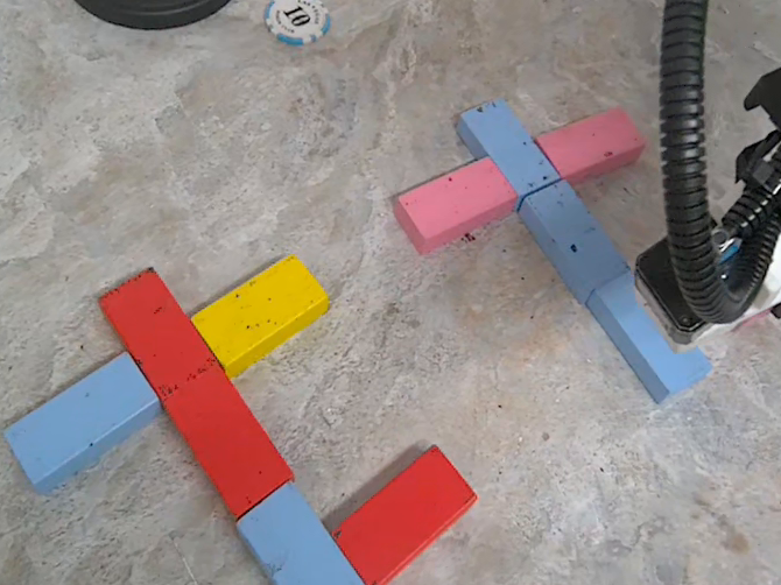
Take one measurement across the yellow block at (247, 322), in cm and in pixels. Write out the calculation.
Physical size ≈ 5.8 cm
Endpoints: (210, 348), (314, 278)
Apparent size = sqrt((314 - 210)^2 + (348 - 278)^2) = 125 px
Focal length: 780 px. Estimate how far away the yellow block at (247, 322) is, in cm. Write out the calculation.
Distance from the camera = focal length * physical size / apparent size = 780 * 5.8 / 125 = 36.2 cm
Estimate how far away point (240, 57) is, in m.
0.467
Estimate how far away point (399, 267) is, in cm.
40.9
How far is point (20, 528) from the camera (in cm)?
32.8
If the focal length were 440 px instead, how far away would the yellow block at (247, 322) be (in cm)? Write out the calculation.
Distance from the camera = focal length * physical size / apparent size = 440 * 5.8 / 125 = 20.4 cm
